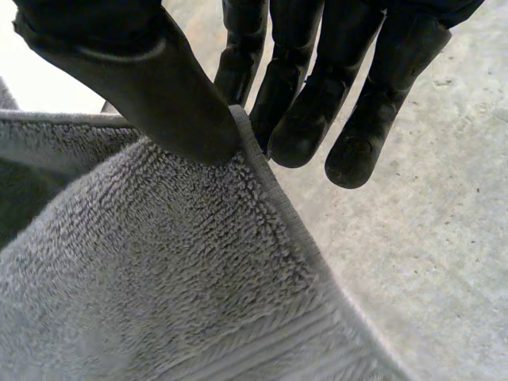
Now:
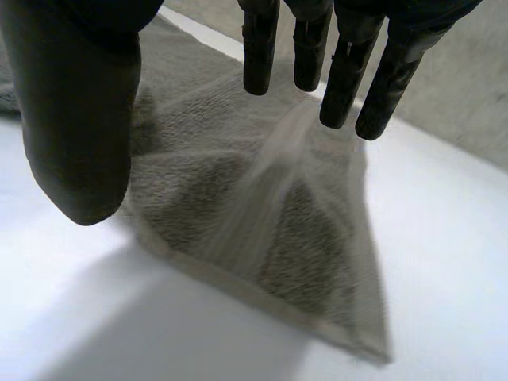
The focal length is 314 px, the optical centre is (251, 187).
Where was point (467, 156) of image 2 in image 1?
out of view
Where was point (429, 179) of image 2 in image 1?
out of view
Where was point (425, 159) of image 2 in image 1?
out of view
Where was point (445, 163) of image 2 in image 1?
out of view
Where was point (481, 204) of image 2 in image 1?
out of view
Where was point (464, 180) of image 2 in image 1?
out of view
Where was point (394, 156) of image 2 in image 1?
out of view
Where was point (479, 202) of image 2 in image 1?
out of view
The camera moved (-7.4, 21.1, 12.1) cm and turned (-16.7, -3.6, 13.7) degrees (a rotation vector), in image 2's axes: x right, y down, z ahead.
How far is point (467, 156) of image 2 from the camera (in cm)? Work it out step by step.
Same point in image 1: out of view, so can't triangulate
Estimated depth ≈ 54.5 cm
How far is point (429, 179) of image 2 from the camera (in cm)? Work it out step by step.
Same point in image 1: out of view, so can't triangulate
Estimated depth ≈ 42.5 cm
